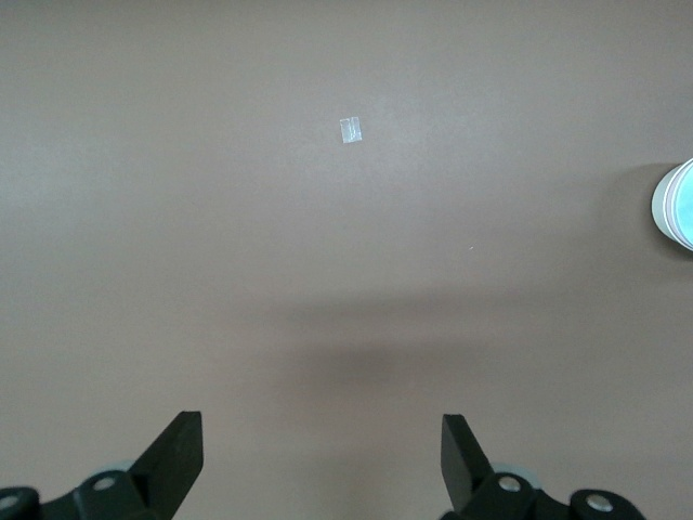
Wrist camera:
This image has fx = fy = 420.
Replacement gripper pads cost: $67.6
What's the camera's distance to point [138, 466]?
11.6 centimeters
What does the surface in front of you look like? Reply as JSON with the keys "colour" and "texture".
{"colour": "greyish beige", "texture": "smooth"}
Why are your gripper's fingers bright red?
They aren't red; the gripper's fingers are black.
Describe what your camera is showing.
Two dark gripper fingers reach in from the bottom over a mostly bare greyish surface, with a small shiny patch near the top and a round white object with a light blue-green face cut off at the right edge.
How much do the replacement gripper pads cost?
$67.6
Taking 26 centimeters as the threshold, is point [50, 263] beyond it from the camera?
Yes
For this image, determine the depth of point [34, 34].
55.9 centimeters
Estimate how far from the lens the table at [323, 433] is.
60.7 centimeters
